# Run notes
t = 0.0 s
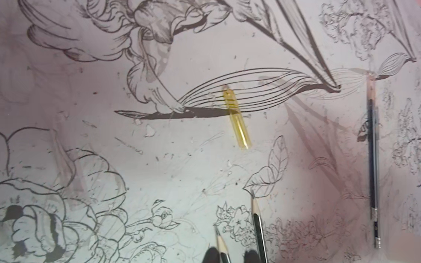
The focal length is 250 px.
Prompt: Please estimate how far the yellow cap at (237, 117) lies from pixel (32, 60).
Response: 13.6 centimetres

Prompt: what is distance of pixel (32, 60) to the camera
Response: 13.4 centimetres

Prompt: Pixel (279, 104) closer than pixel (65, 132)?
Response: no

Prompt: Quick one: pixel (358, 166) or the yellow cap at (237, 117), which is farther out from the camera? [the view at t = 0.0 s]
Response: pixel (358, 166)

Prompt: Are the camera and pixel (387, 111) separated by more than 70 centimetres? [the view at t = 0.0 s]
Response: no

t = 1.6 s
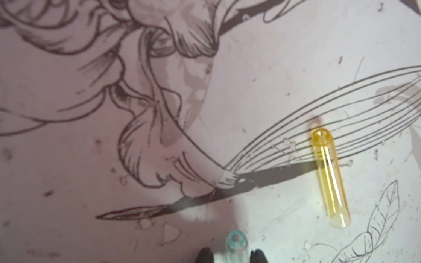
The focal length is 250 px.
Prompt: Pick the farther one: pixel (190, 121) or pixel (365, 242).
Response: pixel (365, 242)

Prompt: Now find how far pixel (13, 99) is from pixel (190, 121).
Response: 4.4 centimetres

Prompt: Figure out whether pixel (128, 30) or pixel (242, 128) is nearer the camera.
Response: pixel (128, 30)

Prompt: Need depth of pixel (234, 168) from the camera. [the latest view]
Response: 9.4 centimetres

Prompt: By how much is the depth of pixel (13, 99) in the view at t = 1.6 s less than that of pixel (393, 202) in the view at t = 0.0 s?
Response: 35.8 centimetres

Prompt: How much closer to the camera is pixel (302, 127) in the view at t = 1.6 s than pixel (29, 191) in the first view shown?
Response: 3.3 centimetres

